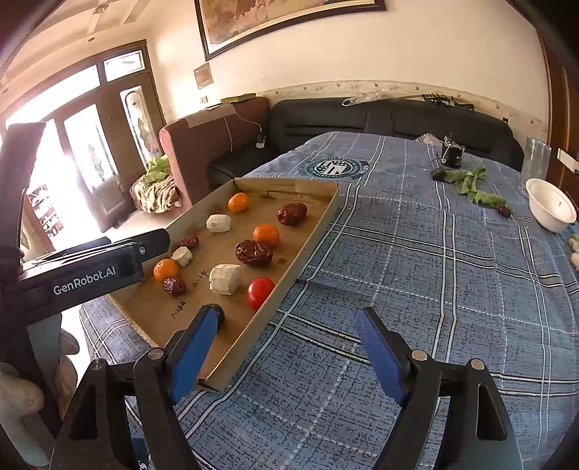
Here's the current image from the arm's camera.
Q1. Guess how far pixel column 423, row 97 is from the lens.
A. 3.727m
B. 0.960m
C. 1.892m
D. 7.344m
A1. B.

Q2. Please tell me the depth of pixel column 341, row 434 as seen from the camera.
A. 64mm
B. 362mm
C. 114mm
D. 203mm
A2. C.

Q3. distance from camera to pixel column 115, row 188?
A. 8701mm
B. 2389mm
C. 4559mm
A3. B.

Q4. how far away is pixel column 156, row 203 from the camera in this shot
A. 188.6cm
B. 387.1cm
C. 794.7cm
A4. A.

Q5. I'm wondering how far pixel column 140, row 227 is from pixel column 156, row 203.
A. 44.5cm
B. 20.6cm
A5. A.

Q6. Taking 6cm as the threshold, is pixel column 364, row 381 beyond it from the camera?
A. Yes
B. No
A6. A.

